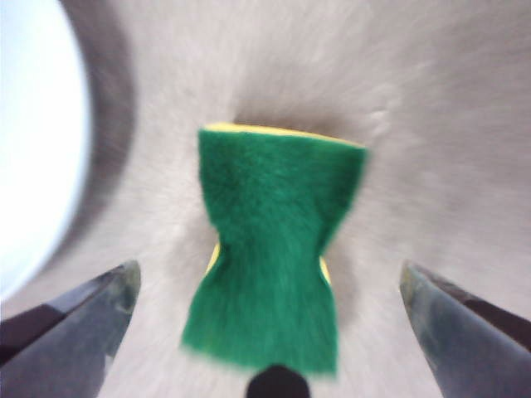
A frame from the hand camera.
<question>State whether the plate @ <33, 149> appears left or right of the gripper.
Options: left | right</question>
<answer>left</answer>
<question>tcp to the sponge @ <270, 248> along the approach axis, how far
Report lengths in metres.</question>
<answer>0.017 m</answer>
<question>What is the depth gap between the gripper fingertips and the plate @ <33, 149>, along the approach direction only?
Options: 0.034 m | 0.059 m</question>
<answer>0.059 m</answer>
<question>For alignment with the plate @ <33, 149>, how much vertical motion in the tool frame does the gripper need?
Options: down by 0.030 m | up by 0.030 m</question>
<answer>up by 0.030 m</answer>
